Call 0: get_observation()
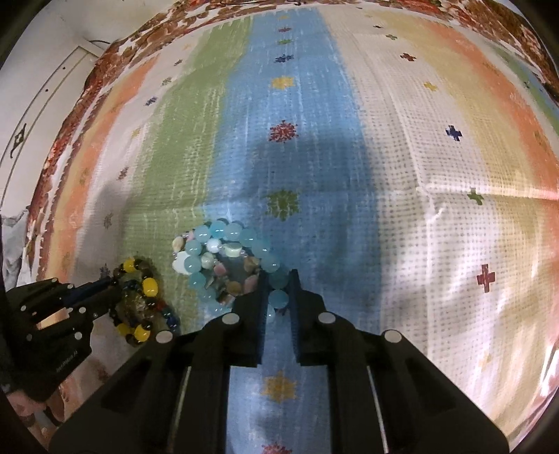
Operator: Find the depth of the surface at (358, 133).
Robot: 13.6cm
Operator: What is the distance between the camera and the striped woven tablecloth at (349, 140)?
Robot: 13.5cm
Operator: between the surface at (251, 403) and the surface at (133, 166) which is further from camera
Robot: the surface at (133, 166)
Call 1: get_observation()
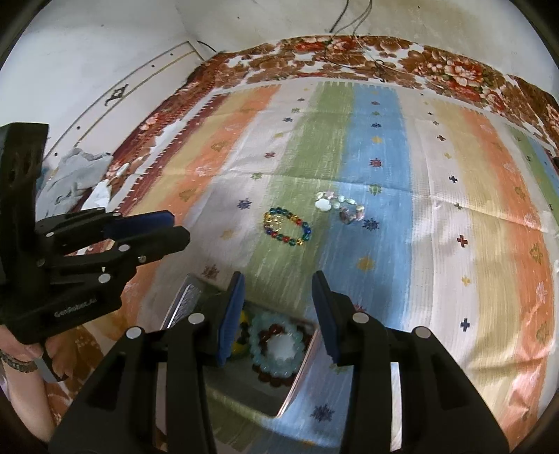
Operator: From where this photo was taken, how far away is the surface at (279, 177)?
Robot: 34.1cm
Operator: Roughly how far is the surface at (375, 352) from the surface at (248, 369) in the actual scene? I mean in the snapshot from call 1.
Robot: 19.3cm
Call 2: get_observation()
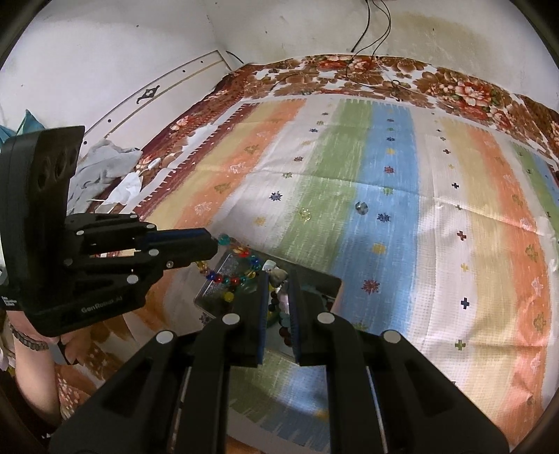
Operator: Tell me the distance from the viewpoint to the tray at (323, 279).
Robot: 20.1cm
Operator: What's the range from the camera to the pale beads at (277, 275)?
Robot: 11.9cm
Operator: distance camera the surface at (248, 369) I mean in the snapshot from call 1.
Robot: 19.7cm
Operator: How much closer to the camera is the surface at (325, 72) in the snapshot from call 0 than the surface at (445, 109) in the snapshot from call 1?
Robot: 20.3cm
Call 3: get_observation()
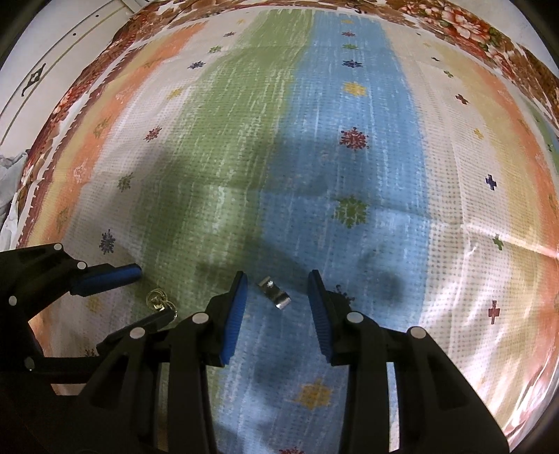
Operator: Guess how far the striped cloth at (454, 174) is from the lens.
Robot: 12.5cm
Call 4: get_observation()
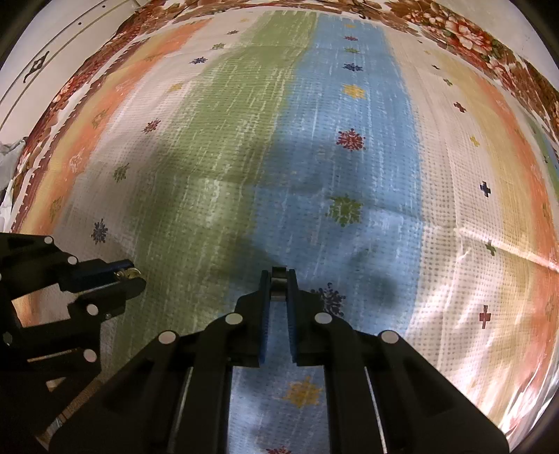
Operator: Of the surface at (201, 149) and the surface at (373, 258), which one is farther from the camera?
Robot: the surface at (201, 149)
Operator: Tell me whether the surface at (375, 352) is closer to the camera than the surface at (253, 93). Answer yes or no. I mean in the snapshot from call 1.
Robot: yes
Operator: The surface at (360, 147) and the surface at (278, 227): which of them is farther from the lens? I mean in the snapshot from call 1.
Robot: the surface at (360, 147)
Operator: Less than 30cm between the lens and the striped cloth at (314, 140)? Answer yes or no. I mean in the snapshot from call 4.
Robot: yes
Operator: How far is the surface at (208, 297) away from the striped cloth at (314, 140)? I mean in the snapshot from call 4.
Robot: 13.0cm
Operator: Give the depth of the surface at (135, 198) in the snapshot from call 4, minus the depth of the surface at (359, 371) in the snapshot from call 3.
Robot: 9.4cm
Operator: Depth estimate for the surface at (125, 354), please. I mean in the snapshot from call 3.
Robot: 5.1cm
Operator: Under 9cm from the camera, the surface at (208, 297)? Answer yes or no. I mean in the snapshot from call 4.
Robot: no
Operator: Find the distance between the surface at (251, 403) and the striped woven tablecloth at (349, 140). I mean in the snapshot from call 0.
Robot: 18.8cm
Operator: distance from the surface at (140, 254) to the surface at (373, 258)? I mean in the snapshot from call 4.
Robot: 15.8cm
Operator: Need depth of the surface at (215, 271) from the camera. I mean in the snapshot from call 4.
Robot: 12.5cm
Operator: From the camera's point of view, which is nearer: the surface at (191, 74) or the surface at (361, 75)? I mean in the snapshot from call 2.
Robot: the surface at (361, 75)
